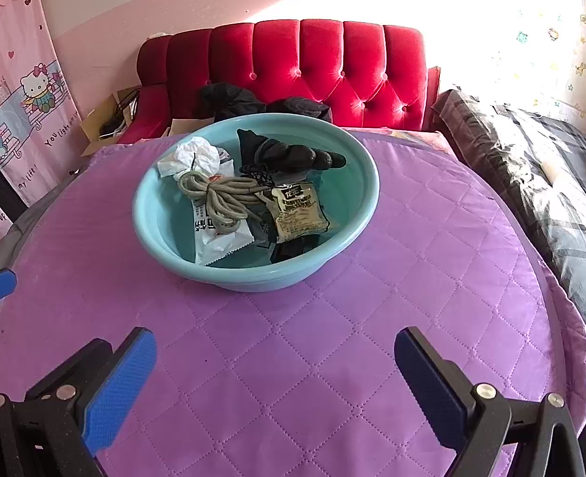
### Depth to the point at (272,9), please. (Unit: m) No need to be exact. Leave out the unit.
0.94

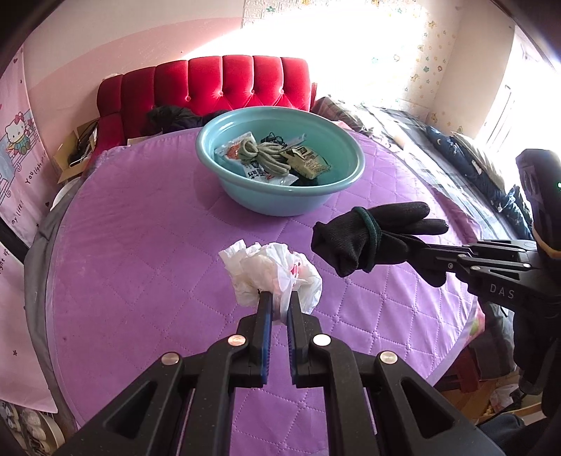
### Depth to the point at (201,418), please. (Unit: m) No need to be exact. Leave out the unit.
0.04

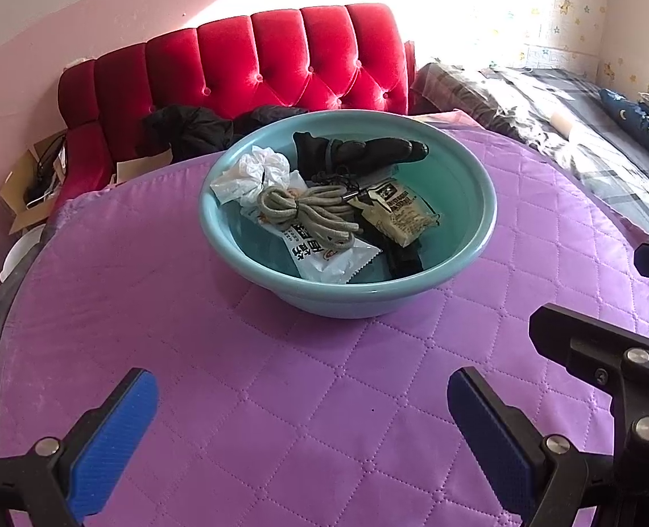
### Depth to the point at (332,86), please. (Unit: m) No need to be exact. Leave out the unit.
1.11

